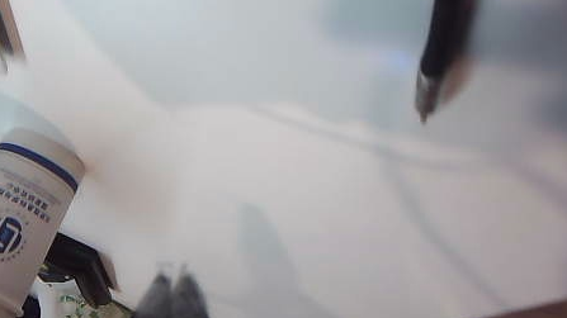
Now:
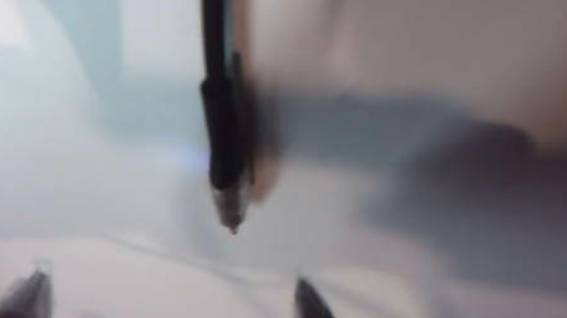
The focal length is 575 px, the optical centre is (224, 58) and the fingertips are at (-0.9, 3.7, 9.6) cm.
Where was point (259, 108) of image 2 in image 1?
[472, 17]
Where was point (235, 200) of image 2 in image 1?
[437, 89]
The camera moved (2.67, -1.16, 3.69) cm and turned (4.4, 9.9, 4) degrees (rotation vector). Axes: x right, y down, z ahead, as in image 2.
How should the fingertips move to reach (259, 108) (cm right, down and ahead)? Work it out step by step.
Same point in image 1: (472, 17)
Lens distortion: small
With the camera's turn undone = (472, 17) rotated by (-4.4, -9.9, -4) degrees = (359, 50)
Disparity in x = 359 - 259 = 100 px
Pixels from centre = 359 - 224 = 135 px
Depth = (focal length * move right - pixels from centre * move ahead) / disparity = (575 * 2.67 - 135 * 3.69) / 100 = (1535.25 - 498.15) / 100 = 1037.1 / 100 = 10.4 cm
Right of the camera = (x - centre x) * depth / focal length = (259 - 224) * 10.4 / 575 = 0.6 cm
Down from the camera = (y - centre y) * depth / focal length = (108 - 58) * 10.4 / 575 = 0.9 cm
Offset = (right, down, depth) - fingertips = (0.6, 0.9, 10.4) - (-0.9, 3.7, 9.6) = (1.5, -2.8, 0.8) cm
Is that point where the fingertips would close? no
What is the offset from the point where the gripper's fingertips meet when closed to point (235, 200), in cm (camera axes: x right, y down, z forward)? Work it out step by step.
Same point in image 1: (437, 89)
Lens distortion: small
With the camera's turn undone = (437, 89) rotated by (-4.4, -9.9, -4) degrees = (334, 120)
Disparity in x = 334 - 235 = 99 px
Pixels from centre = 334 - 224 = 110 px
Depth = (focal length * move right - pixels from centre * move ahead) / disparity = (575 * 2.67 - 110 * 3.69) / 99 = (1535.25 - 405.9) / 99 = 1129.35 / 99 = 11.4 cm
Right of the camera = (x - centre x) * depth / focal length = (235 - 224) * 11.4 / 575 = 0.2 cm
Down from the camera = (y - centre y) * depth / focal length = (200 - 58) * 11.4 / 575 = 2.8 cm
Offset = (right, down, depth) - fingertips = (0.2, 2.8, 11.4) - (-0.9, 3.7, 9.6) = (1.1, -0.9, 1.8) cm
Is that point where the fingertips would close? no
